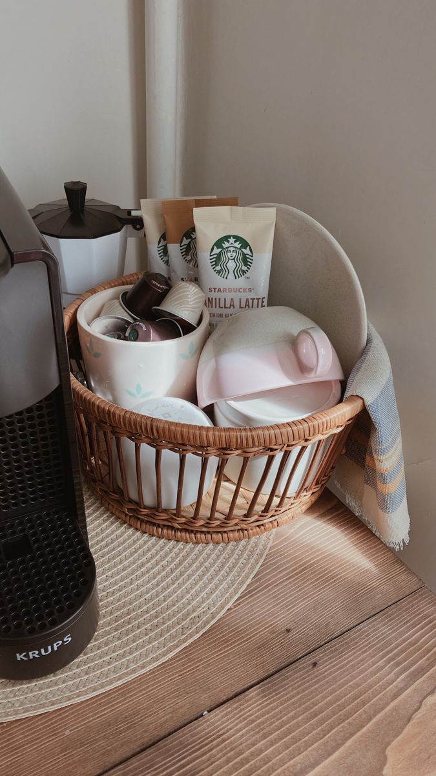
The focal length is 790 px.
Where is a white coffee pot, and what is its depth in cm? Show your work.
Position in the image: (85, 238)
Edges: (70, 181), (97, 283)
Size in pixels = √((97 − 70)² + (283 − 181)²) = 106 px
Actual size ≈ 10.7 cm
Distance = focal length × actual size / size in pixels = 790 × 10.7 / 106 = 79.7 cm
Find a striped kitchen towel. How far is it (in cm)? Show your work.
Position in the image: (375, 449)
Edges: (369, 323), (388, 546)
Size in pixels = √((388 − 369)² + (546 − 323)²) = 224 px
Actual size ≈ 19.5 cm
Distance = focal length × actual size / size in pixels = 790 × 19.5 / 224 = 68.8 cm
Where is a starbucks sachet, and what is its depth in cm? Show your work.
Position in the image: (234, 257)
Edges: (231, 314), (238, 207)
Size in pixels = √((238 − 231)² + (314 − 207)²) = 107 px
Actual size ≈ 10.2 cm
Distance = focal length × actual size / size in pixels = 790 × 10.2 / 107 = 75.3 cm
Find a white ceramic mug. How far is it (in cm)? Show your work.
Position in the image: (137, 360)
Edges: (80, 343), (195, 376)
Size in pixels = √((195 − 80)² + (376 − 343)²) = 120 px
Actual size ≈ 10.3 cm
Distance = focal length × actual size / size in pixels = 790 × 10.3 / 120 = 67.8 cm
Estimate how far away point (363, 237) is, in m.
0.769
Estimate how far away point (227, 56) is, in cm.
90.3
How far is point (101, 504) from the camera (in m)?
0.729
